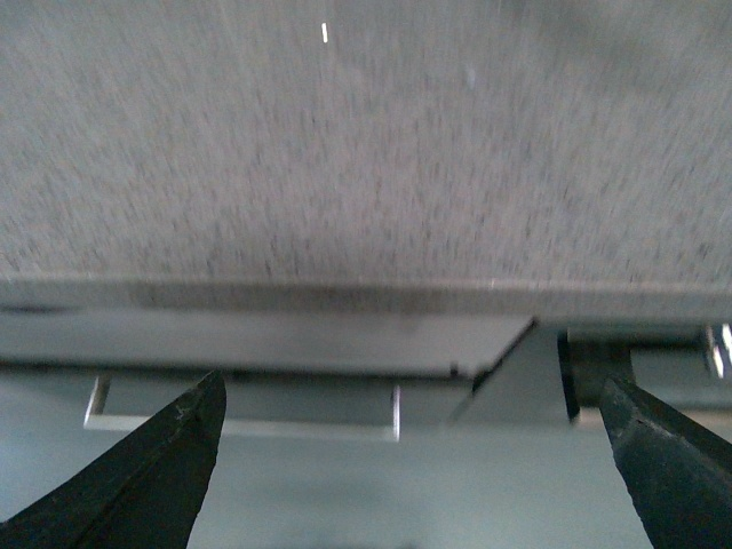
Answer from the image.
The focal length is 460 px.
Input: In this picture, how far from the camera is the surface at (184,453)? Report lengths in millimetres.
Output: 82 mm.
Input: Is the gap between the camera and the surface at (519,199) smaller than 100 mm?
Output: No.
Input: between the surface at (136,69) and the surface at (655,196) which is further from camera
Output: The surface at (136,69).
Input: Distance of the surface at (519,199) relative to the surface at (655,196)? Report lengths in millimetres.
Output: 70 mm.
